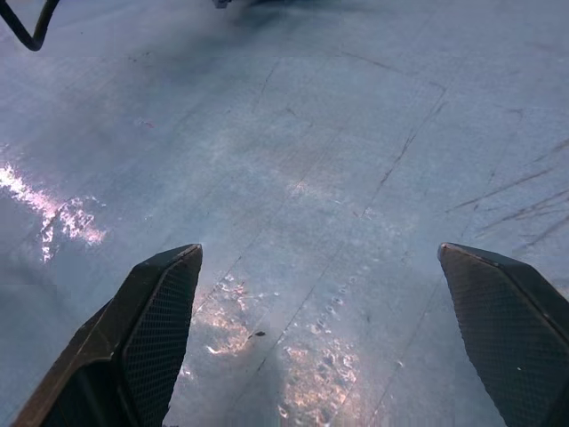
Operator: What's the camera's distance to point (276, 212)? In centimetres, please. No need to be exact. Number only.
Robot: 15
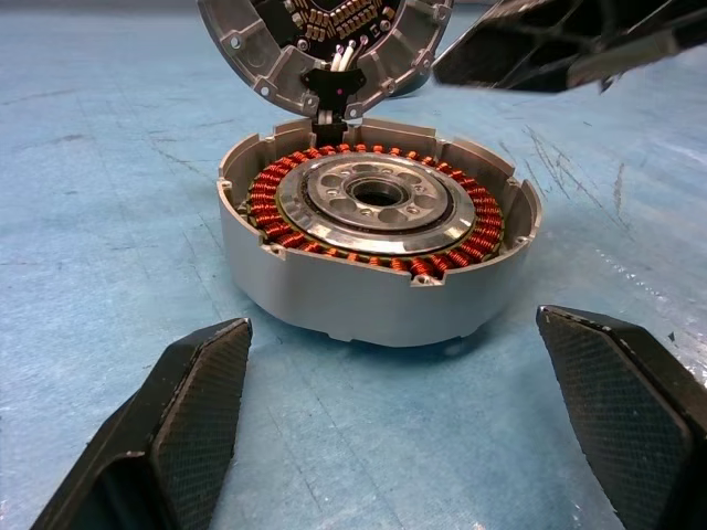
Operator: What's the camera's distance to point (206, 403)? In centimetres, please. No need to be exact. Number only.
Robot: 8
